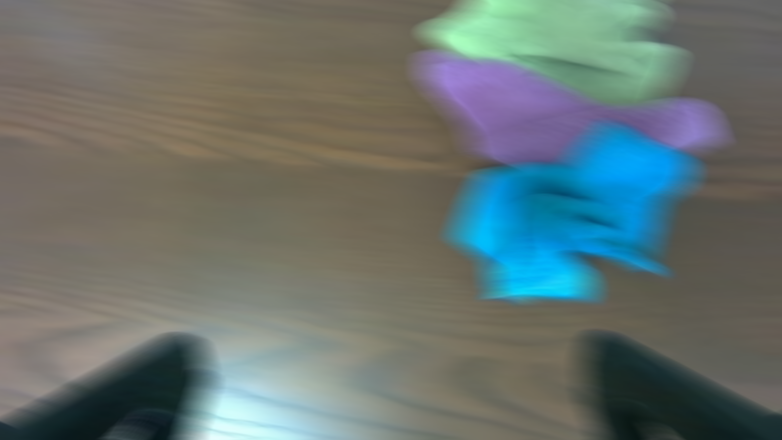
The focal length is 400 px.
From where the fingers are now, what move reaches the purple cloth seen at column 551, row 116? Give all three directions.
Right by 15.7 cm / up by 0.1 cm / forward by 31.9 cm
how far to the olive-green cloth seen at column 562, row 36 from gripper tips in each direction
Right by 17.6 cm / up by 7.3 cm / forward by 37.3 cm
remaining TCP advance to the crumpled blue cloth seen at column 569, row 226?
24.3 cm
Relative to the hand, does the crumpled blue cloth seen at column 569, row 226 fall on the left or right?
Right
